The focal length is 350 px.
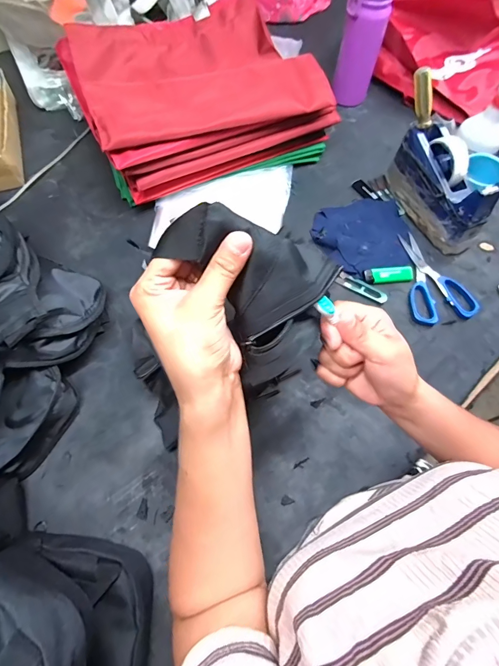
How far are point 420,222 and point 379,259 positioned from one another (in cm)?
11.4

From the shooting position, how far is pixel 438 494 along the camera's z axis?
263mm

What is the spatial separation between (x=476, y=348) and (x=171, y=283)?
0.48 meters

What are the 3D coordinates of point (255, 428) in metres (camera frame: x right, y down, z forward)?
(0.007, 0.124, 0.463)

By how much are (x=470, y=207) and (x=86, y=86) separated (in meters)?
0.60

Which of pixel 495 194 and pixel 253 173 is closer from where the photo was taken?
pixel 495 194

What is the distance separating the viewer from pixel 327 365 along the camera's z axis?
30.7 centimetres

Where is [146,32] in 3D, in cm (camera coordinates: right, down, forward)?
(-20.1, -58.4, 64.1)

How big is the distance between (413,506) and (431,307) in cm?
35.3

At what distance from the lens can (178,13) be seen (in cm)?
67.0

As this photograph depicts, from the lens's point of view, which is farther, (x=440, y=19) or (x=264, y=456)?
(x=440, y=19)

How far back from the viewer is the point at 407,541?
0.788 ft

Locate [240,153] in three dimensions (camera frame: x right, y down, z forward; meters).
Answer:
(-0.015, -0.322, 0.603)

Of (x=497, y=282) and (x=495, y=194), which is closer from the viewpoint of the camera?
(x=495, y=194)

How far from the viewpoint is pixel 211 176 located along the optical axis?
0.62 metres

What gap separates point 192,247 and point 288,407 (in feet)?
1.02

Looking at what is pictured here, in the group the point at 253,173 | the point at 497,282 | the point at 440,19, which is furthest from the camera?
the point at 440,19

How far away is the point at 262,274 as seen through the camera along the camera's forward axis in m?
0.23

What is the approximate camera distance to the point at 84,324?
17.80 inches

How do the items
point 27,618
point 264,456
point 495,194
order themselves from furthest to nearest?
point 495,194
point 264,456
point 27,618

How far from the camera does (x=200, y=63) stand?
2.151 feet

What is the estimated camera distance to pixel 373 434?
46.4 centimetres

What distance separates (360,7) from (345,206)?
13.79 inches
